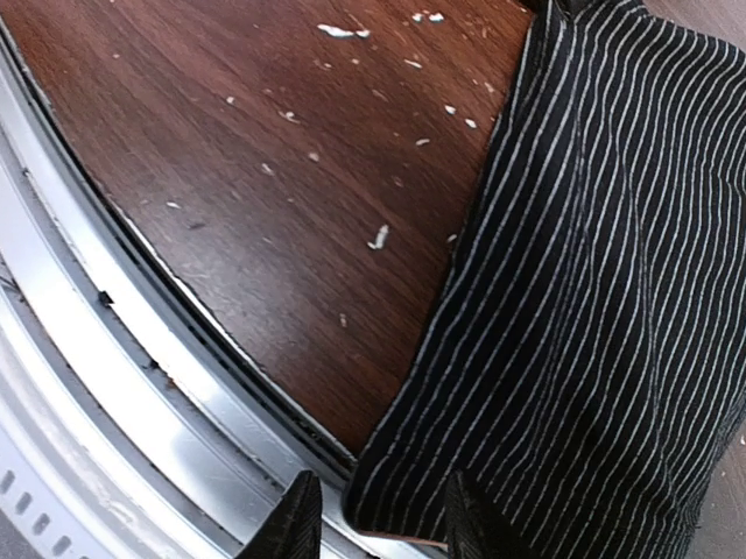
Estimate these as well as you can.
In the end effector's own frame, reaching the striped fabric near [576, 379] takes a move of 6.3 cm right, 1.1 cm up and 3.0 cm forward.
